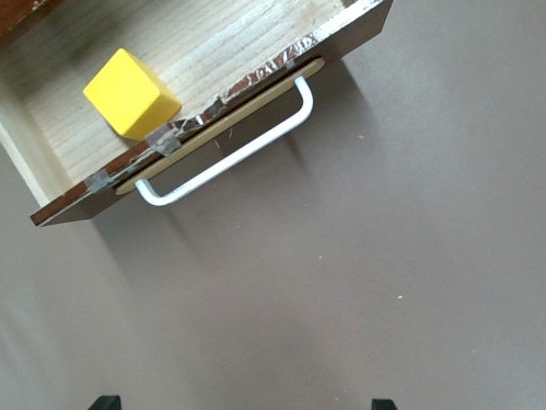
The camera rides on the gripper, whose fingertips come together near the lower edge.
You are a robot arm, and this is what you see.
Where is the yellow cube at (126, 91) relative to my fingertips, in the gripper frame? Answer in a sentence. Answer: The fingertips will meet the yellow cube at (126, 91) after a gripper-frame move of 4.3in to the left, 6.7in up and 7.7in forward.
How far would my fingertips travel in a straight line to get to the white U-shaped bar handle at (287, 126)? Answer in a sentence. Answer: The white U-shaped bar handle at (287, 126) is 9.6in away.
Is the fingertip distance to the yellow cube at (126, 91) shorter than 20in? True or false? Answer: true
